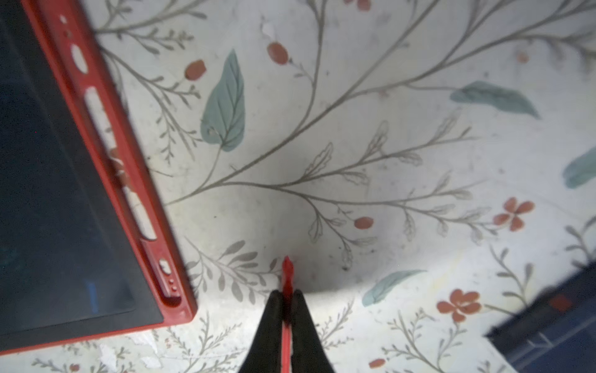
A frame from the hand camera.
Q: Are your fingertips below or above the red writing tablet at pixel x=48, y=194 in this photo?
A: Below.
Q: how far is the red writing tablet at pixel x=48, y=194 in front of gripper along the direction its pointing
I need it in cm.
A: Around 1.4cm.
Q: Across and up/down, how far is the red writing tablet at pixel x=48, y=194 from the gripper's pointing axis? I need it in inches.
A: 4.0in left, 1.7in up.
